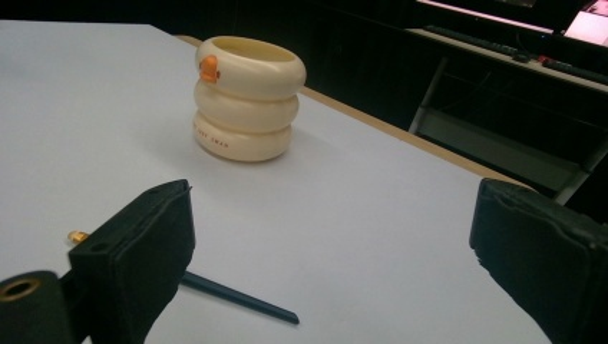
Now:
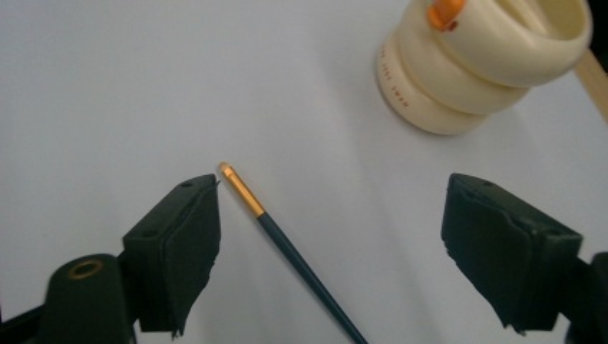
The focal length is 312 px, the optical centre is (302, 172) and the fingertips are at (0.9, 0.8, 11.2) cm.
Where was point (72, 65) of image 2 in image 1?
out of view
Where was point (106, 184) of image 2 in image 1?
out of view
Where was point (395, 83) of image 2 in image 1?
[211, 136]
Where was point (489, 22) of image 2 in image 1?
[240, 65]
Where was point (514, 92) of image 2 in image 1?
[290, 103]
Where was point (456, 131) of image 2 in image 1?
[274, 150]
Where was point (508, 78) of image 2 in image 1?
[279, 93]
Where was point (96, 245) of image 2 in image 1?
out of view
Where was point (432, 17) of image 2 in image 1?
[205, 77]
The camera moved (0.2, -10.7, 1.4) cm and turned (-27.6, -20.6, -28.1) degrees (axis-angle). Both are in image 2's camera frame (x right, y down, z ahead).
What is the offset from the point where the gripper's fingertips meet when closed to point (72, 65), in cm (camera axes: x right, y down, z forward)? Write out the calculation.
Same point in image 1: out of view, so can't triangulate
Estimated depth ≈ 18.8 cm
Right of the camera ≈ -14.0 cm
Down from the camera ≈ -6.6 cm
Offset = (right, down, depth) - fingertips = (-14.0, -6.6, 18.8) - (0.9, 0.8, 11.2) = (-14.9, -7.4, 7.6) cm
Between the fingers? no
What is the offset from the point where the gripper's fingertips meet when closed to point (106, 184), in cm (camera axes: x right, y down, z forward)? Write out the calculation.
Same point in image 1: out of view, so can't triangulate
Estimated depth ≈ 17.1 cm
Right of the camera = (x - centre x) * depth / focal length = (106 - 302) * 17.1 / 312 = -10.7 cm
Down from the camera = (y - centre y) * depth / focal length = (184 - 172) * 17.1 / 312 = 0.7 cm
Offset = (right, down, depth) - fingertips = (-10.7, 0.7, 17.1) - (0.9, 0.8, 11.2) = (-11.6, -0.1, 5.9) cm
Between the fingers? no
